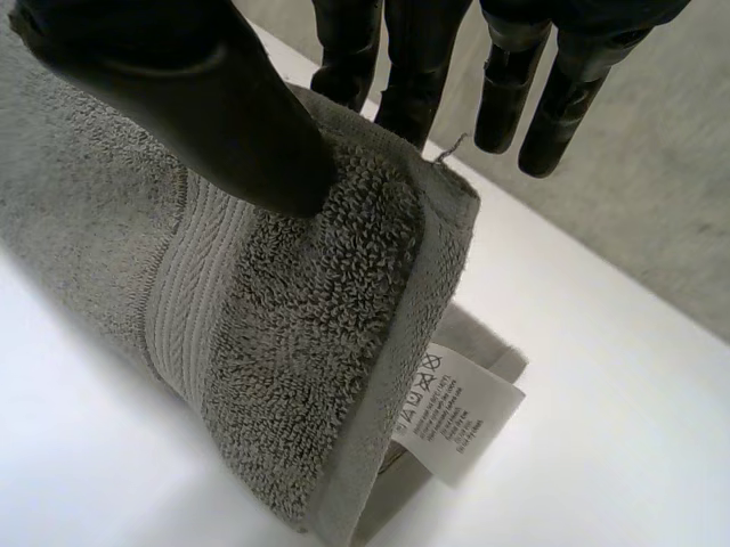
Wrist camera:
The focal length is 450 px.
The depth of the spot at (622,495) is 36.3 centimeters.
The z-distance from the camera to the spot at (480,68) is 68.8 centimeters.
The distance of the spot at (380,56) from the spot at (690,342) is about 64.1 centimeters.
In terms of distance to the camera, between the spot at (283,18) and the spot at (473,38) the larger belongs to the spot at (283,18).
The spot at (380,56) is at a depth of 78.2 centimeters.
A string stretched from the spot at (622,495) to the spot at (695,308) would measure 36.2 centimeters.
